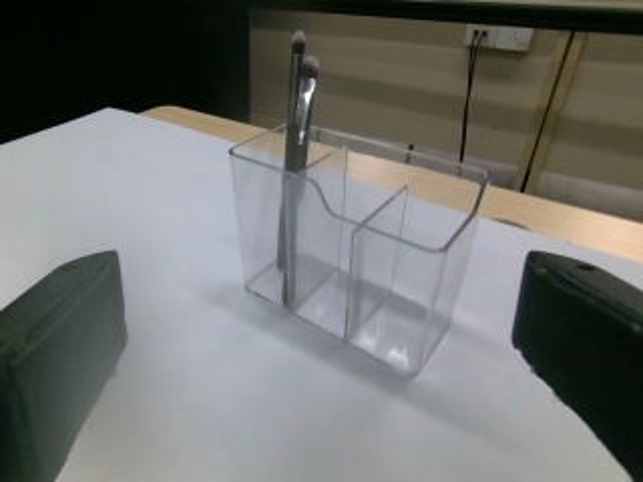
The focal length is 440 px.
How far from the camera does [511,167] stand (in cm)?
148.9

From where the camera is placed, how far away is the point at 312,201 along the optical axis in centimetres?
21.8

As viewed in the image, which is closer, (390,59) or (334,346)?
(334,346)

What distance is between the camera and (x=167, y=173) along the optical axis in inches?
17.14

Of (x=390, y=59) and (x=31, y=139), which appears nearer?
(x=31, y=139)

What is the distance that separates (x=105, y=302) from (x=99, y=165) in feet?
1.41

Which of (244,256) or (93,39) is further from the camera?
(93,39)

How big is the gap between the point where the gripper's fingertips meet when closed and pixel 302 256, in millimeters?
130

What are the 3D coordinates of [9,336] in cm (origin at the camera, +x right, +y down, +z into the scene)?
(-4.4, 1.3, 5.7)

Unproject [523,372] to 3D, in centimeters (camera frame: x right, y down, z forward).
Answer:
(10.9, 7.2, 24.7)

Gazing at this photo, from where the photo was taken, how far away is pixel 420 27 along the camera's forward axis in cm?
135.9

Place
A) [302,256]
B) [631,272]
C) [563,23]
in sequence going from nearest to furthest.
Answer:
[302,256] → [631,272] → [563,23]

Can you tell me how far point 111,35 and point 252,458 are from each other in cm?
104.0

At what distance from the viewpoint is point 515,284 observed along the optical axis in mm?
307

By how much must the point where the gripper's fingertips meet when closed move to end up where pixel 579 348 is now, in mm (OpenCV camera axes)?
(46, 12, -33)

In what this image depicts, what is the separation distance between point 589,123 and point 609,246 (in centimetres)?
110.4

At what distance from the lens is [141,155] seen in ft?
1.55

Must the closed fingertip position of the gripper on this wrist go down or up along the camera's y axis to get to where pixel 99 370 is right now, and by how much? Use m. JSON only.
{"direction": "down", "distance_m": 0.017}

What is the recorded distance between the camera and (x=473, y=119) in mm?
1436

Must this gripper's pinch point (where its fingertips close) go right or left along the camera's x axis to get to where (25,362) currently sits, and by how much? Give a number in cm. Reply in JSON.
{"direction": "left", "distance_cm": 3.9}

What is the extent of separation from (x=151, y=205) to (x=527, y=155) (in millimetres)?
1326

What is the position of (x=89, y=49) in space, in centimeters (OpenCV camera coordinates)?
(-51.2, -42.4, 91.4)

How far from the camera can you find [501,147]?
56.87 inches

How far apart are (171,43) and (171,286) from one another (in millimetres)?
1008

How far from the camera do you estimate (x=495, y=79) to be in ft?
4.42

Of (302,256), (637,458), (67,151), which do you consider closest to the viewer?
(637,458)
